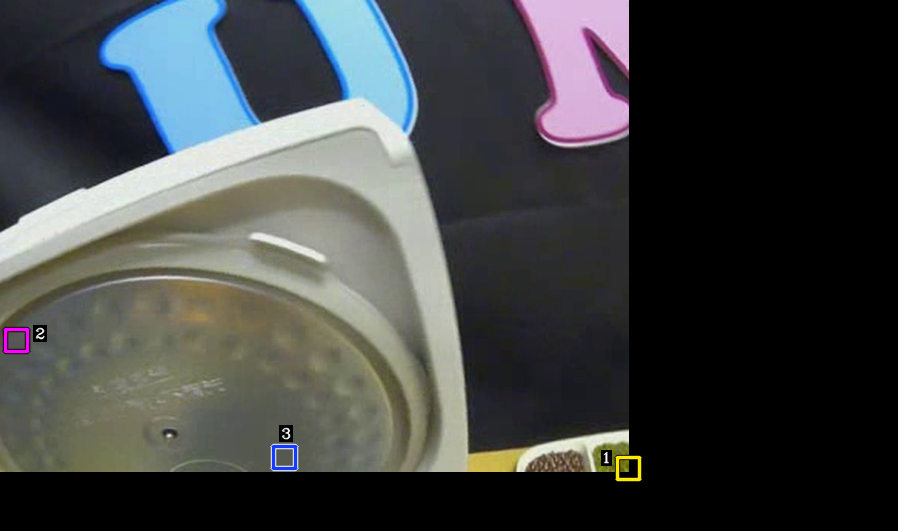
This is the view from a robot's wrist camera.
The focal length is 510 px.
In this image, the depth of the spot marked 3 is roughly 18 centimetres.
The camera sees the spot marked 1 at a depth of 36 centimetres.
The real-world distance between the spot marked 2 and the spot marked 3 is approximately 12 centimetres.
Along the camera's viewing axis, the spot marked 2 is 16 centimetres out.
